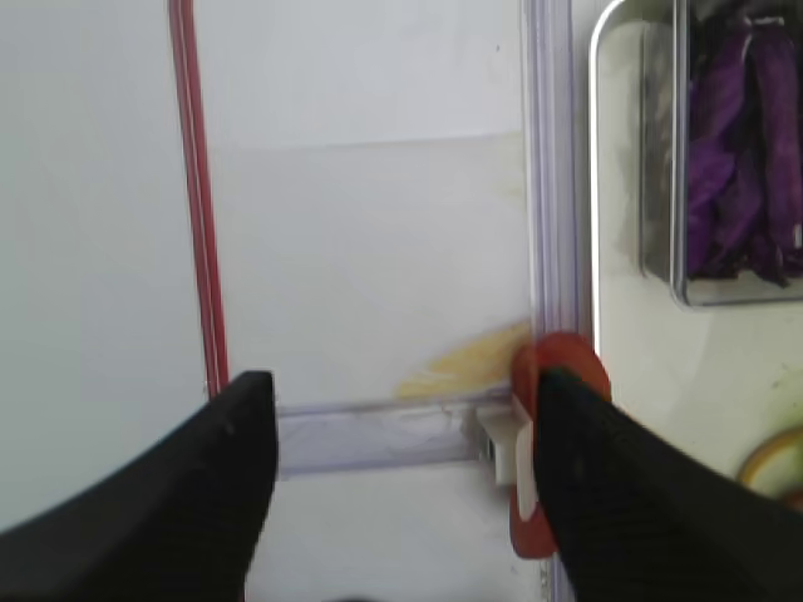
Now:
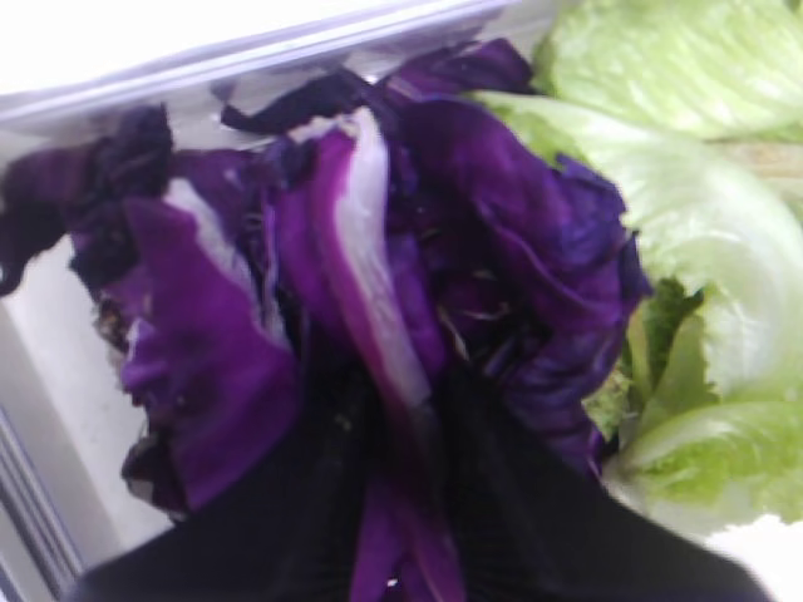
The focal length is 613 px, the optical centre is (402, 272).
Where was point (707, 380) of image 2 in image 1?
out of view
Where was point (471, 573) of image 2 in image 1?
on the gripper
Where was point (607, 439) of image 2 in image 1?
out of view
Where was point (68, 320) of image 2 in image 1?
[617, 106]
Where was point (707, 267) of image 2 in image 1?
out of view
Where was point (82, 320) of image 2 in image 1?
[623, 107]
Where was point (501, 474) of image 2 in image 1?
on the gripper
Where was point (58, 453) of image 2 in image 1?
[588, 169]
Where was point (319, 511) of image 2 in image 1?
on the gripper
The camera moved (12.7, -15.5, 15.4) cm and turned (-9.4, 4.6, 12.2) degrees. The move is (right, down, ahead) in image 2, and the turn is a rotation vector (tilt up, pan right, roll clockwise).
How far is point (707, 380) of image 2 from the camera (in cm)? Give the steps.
Match in image 1: out of view, so can't triangulate
Estimated depth: about 12.4 cm
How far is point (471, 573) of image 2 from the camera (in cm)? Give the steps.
Match in image 1: it moves with the camera, so can't triangulate
Estimated depth: about 9.5 cm
